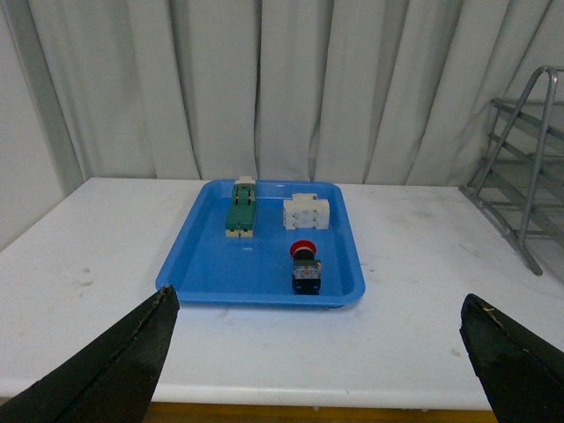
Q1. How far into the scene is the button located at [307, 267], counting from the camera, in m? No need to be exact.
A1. Approx. 0.46 m

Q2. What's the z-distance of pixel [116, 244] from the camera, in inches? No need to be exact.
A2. Approx. 22 in

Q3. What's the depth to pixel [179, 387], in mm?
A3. Approx. 356 mm

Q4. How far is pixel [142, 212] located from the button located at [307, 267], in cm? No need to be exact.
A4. Approx. 35 cm

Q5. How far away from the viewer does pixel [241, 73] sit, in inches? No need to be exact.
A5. Approx. 25 in

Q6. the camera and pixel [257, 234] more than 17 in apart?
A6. Yes

